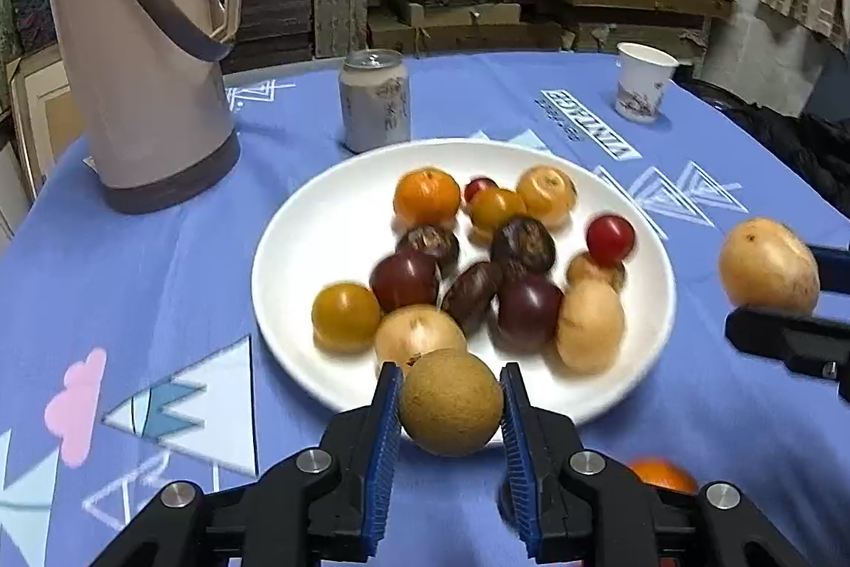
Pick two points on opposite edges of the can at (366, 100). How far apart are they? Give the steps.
Real size ≈ 6.1 cm
Edge pixels: (341, 103), (409, 97)
Size in pixels = √((409 − 341)² + (103 − 97)²) = 68 px
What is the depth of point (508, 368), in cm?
11.7
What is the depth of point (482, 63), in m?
0.611
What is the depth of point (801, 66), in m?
1.126
